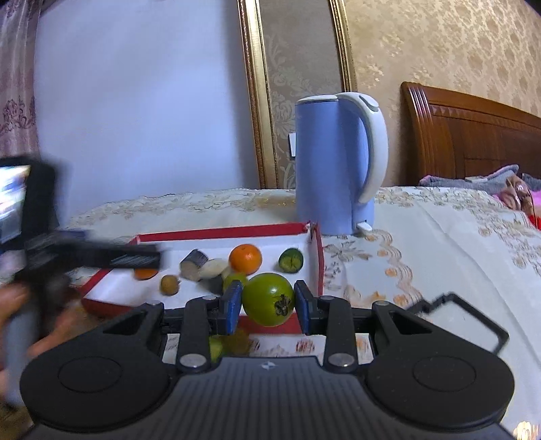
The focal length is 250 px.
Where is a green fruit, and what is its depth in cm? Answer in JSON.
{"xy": [267, 295], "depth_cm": 12.9}
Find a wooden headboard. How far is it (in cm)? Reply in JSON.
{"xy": [465, 135], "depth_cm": 81.9}
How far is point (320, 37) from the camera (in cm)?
76.0
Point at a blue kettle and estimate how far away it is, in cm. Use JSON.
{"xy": [340, 132], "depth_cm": 36.1}
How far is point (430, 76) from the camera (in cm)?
82.3
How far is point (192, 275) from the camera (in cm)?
32.8
